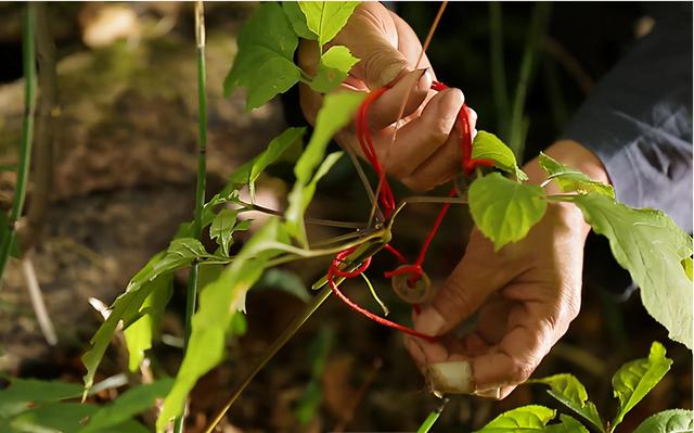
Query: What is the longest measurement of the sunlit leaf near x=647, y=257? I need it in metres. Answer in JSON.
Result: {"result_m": 0.100}
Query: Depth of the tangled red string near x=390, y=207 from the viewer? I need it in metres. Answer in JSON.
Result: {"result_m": 0.733}
